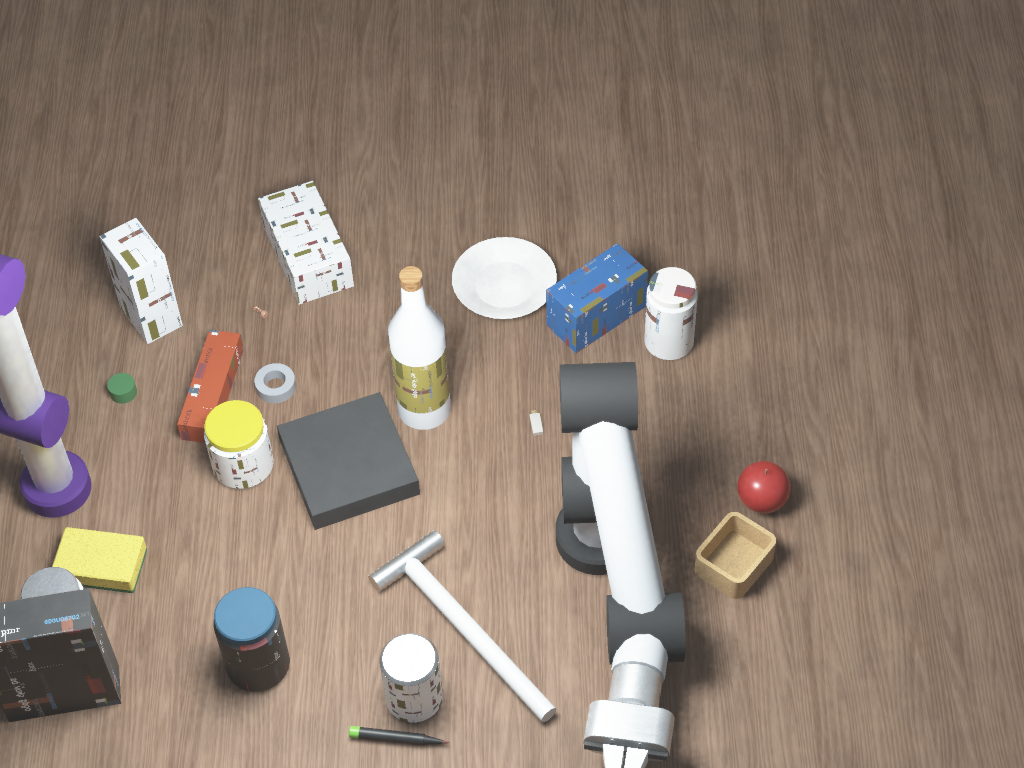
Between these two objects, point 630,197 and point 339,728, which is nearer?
point 339,728

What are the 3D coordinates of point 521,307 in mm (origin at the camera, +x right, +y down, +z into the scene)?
(14, -113, 2970)

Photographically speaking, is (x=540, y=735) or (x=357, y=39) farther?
(x=357, y=39)

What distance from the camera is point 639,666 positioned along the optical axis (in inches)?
98.85

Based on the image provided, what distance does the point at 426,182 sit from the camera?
3.131m

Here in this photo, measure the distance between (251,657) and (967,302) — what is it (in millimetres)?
1181

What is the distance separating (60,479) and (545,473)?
665mm

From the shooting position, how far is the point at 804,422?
9.348ft

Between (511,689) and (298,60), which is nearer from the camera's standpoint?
(511,689)

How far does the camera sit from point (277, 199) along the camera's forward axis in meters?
3.029

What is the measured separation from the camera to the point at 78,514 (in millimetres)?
2788

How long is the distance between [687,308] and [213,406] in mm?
681

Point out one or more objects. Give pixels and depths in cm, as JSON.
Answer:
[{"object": "jar", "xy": [251, 639], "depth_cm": 251.2}, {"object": "bottle", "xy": [419, 357], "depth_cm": 271.9}]

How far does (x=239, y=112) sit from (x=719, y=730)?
129.9 centimetres

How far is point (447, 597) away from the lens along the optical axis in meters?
2.668

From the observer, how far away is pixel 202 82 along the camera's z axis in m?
3.269

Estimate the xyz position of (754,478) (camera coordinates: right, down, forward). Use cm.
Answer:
(32.7, 12.7, 272.0)

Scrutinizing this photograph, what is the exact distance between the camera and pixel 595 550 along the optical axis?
2.693m
